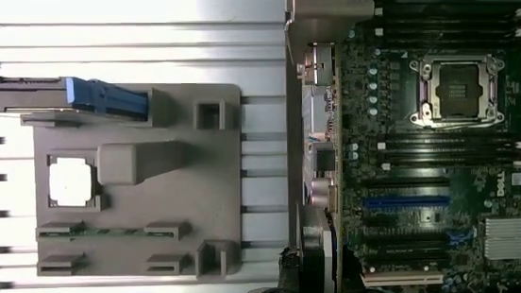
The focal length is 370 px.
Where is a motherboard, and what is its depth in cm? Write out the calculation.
Pixel: (458, 99)
Endpoints: (455, 291), (458, 6)
Apparent size = √((458 − 455)² + (291 − 6)²) = 285 px
True size ≈ 30.2 cm
Distance = focal length × true size / apparent size = 370 × 30.2 / 285 = 39.2 cm
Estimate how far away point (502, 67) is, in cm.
39.1
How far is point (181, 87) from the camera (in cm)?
39.5
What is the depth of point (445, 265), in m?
0.40
